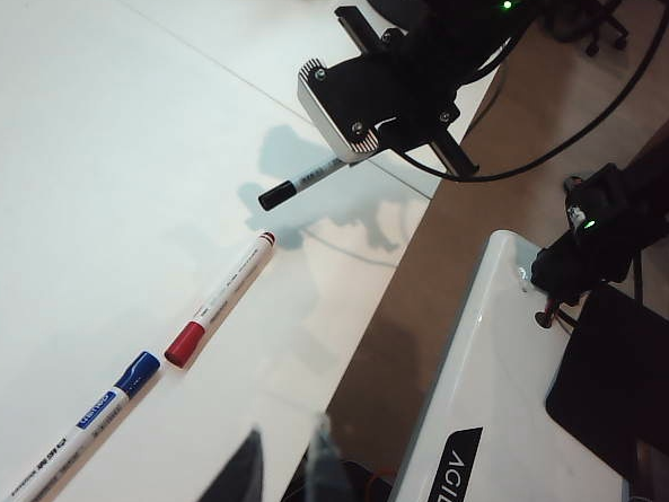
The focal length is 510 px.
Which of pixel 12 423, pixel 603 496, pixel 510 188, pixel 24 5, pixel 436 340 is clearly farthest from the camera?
pixel 510 188

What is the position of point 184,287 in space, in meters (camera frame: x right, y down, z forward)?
(-0.124, 0.030, 0.424)

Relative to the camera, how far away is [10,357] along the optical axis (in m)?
0.351

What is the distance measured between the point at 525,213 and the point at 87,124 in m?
1.669

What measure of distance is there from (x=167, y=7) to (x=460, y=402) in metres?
0.559

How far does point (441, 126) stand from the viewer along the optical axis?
389mm

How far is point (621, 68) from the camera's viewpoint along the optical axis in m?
2.896

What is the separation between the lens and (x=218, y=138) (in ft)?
1.744

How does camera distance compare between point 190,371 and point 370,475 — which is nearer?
point 190,371

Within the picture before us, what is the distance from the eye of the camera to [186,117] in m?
0.533

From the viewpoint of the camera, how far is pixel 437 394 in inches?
18.26

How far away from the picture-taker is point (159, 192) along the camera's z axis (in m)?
0.468

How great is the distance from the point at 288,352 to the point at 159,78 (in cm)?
33.2

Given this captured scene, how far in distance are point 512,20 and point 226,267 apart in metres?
0.291

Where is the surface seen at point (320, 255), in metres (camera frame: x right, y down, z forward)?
(-0.013, 0.004, 0.492)

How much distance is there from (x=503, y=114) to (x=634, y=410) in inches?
73.66

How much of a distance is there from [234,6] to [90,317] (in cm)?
47.3

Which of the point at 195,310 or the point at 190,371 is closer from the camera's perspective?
the point at 190,371

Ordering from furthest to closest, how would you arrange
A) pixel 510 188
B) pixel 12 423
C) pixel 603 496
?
pixel 510 188, pixel 603 496, pixel 12 423

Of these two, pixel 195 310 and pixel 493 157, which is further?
pixel 493 157

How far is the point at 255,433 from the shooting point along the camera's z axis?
37.9 cm

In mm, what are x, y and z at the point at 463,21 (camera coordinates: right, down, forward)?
(84, -150, 334)

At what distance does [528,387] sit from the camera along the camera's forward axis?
1.623 ft
